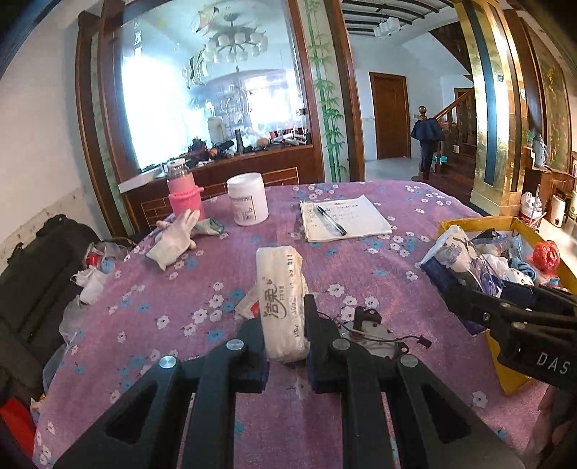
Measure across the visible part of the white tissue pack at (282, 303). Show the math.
Actual size ~ 1.8 cm
Opposite edges: (259, 306), (303, 302)
Size in pixels = sqrt((303 - 259)**2 + (306 - 302)**2) = 44 px
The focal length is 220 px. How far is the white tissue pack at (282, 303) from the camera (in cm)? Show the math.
Depth = focal length * actual size / size in pixels = 220 * 1.8 / 44 = 9.0 cm
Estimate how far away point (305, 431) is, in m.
0.14
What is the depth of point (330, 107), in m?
1.12
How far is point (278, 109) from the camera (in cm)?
111.6
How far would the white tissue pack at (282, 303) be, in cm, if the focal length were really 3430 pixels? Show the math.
Depth = focal length * actual size / size in pixels = 3430 * 1.8 / 44 = 140.3 cm
